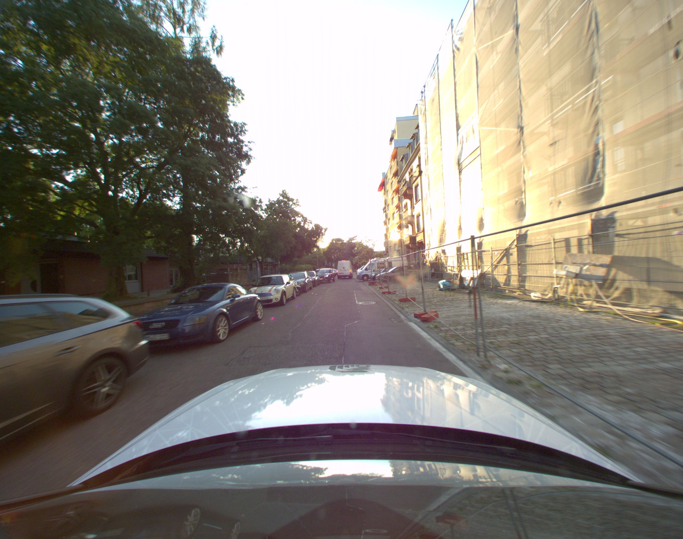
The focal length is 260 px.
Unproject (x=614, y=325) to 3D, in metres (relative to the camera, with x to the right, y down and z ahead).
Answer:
(5.50, 1.18, 5.24)

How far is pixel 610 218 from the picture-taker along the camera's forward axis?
22.5ft

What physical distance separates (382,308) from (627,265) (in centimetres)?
767

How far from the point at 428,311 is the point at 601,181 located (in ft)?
19.6

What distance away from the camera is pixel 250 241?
48.5 feet

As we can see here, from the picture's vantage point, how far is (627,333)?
4784mm

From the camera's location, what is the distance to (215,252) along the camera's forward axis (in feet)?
54.7

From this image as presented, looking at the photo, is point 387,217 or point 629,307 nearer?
point 629,307

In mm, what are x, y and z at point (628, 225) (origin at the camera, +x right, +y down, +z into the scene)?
(6959, -1039, 6292)

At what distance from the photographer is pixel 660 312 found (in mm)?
5782

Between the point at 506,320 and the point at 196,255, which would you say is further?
the point at 196,255

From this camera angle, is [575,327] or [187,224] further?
[187,224]

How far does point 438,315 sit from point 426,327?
60.6 inches

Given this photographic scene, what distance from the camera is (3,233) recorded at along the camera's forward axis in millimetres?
9704

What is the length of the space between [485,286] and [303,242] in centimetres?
2640

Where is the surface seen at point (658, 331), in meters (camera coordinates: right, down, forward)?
(5.78, 1.16, 4.73)

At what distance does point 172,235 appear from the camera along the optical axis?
11750 mm

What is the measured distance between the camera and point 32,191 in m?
8.65

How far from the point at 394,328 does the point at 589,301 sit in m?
5.26

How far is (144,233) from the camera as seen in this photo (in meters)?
11.0

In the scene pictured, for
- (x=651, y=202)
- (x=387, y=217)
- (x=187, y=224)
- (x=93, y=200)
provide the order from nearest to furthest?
(x=651, y=202), (x=93, y=200), (x=187, y=224), (x=387, y=217)

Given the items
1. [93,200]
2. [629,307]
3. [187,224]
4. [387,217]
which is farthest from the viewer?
[387,217]

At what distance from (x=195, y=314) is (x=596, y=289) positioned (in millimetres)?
9693
